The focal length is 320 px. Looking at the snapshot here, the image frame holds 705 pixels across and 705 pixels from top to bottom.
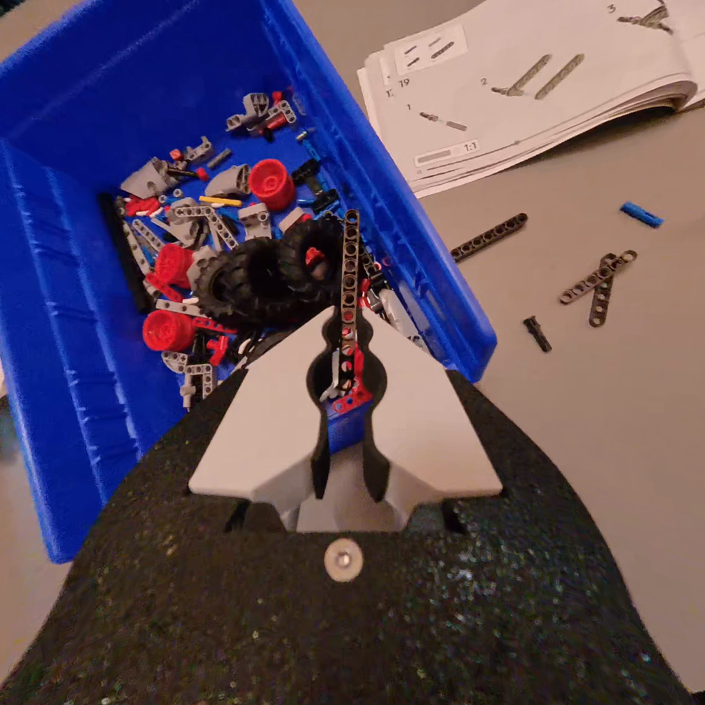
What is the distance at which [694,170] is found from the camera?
201 mm

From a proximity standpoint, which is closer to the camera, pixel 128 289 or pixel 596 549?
pixel 596 549

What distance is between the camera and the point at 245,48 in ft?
0.723

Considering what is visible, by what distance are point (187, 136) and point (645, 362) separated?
0.374 m

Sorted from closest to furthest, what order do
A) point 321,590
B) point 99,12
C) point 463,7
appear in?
point 321,590
point 99,12
point 463,7

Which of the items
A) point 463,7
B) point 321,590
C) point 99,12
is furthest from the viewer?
point 463,7

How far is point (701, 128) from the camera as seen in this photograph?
0.202 metres

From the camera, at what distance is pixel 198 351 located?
24.1 cm

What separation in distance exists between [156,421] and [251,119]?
0.244m

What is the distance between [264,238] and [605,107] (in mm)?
227

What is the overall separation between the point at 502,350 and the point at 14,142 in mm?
368

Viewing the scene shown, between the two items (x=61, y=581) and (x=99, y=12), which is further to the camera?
(x=61, y=581)

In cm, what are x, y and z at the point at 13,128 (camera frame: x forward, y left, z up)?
(20.7, 23.2, 15.4)

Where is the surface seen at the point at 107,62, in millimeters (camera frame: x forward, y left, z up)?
(198, 161, 191)

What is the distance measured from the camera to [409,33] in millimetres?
248

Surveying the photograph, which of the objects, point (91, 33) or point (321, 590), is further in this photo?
point (91, 33)

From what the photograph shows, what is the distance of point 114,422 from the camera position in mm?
188

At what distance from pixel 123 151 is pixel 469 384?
0.320 metres

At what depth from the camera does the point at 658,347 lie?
0.639 ft

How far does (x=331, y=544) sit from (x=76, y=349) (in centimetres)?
21.7

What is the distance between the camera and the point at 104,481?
0.168 metres

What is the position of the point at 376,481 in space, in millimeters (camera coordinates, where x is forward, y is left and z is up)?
(75, -5, -30)

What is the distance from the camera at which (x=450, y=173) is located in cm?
22.9
